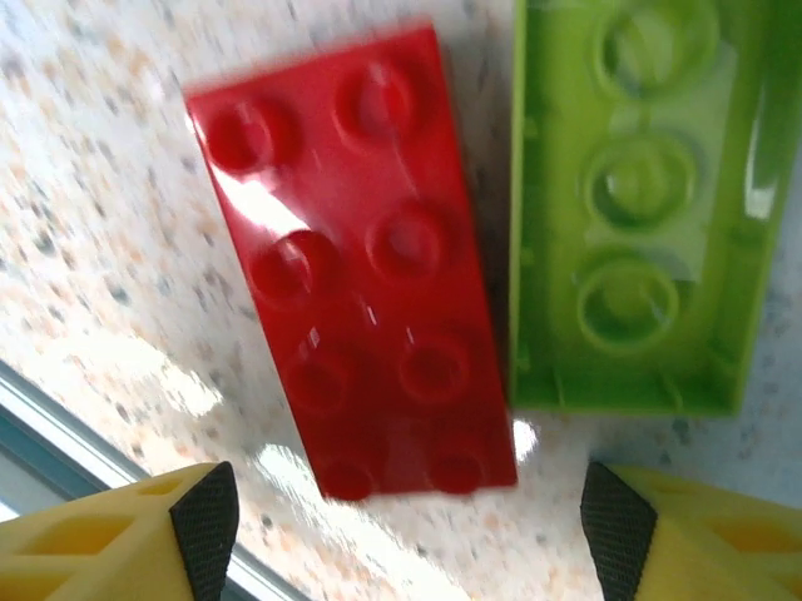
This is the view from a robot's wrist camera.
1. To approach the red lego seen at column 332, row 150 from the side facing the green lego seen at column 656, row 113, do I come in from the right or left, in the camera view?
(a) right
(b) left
(a) right
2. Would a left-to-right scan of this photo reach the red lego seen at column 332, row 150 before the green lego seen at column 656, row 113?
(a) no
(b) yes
(b) yes
